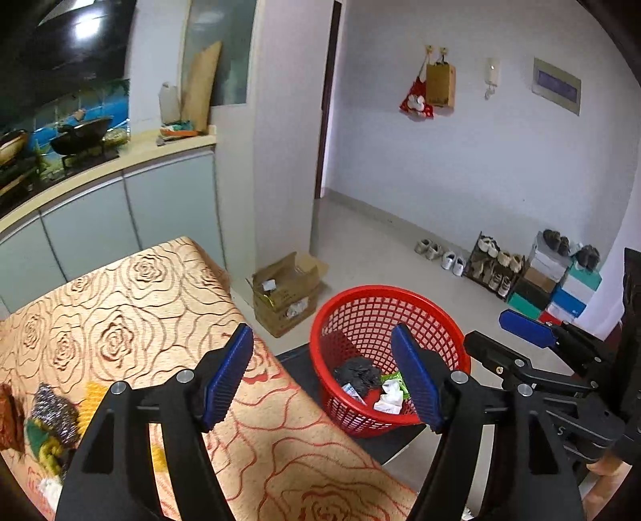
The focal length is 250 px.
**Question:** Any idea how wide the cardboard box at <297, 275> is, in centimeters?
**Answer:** 38.4

